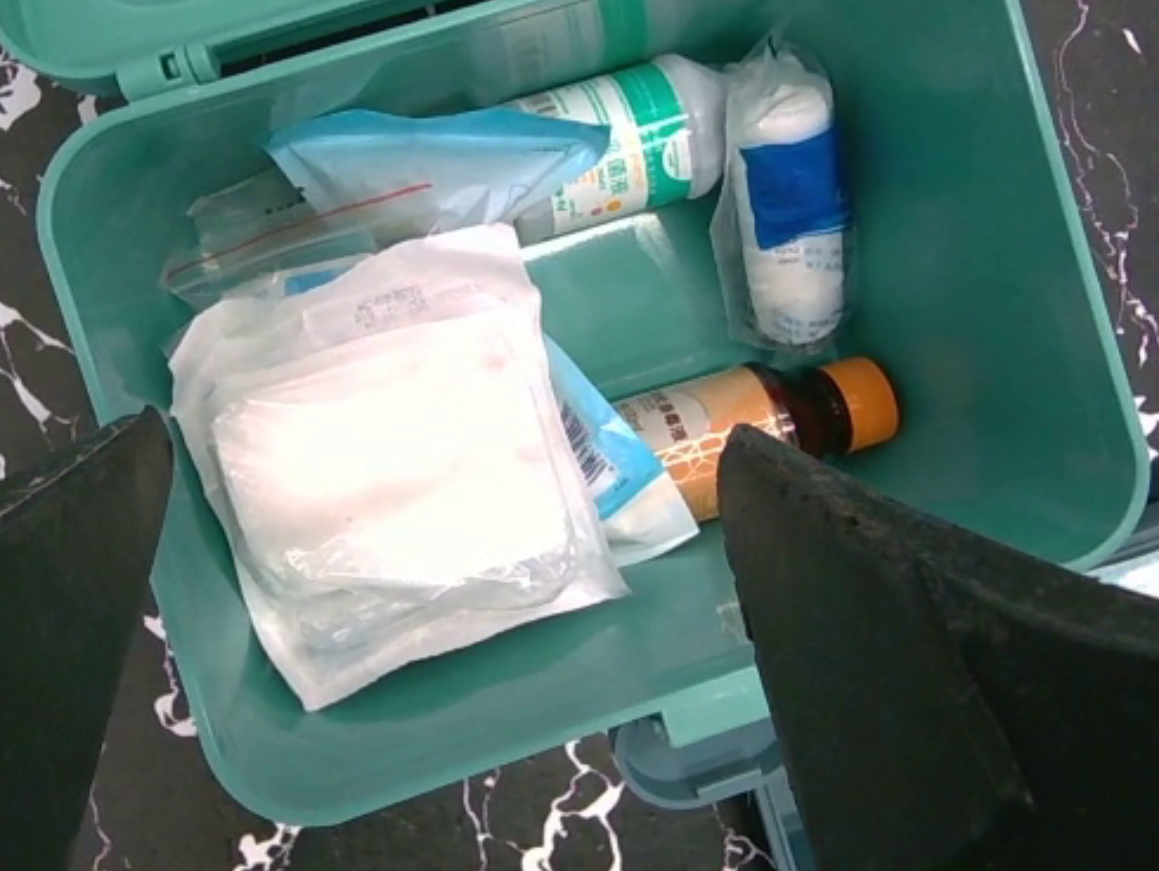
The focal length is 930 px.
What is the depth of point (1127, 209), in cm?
33.1
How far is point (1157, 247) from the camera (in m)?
0.332
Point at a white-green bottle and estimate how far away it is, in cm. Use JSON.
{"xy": [663, 107], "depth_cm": 27.5}
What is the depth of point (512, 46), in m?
0.227
